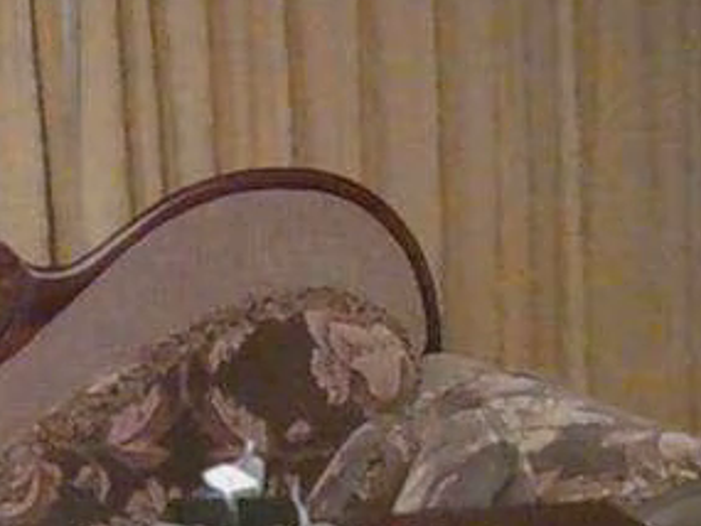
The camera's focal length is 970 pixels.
Estimate depth: the point at (498, 337). Report lengths in m. Roughly is fine. 2.5 m
The point at (111, 126) is how far from the camera? Report lengths in m. Roughly is fine. 2.2 m
the depth at the point at (431, 163)? Report lengths in m. Roughly is fine. 2.4 m
In this picture, how far from the camera is the point at (227, 168)? Report lengths in m. Roughly is fine. 2.3 m
